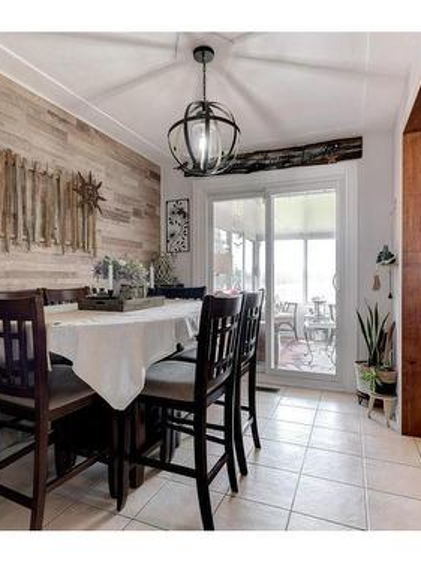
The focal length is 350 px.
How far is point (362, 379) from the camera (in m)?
2.998
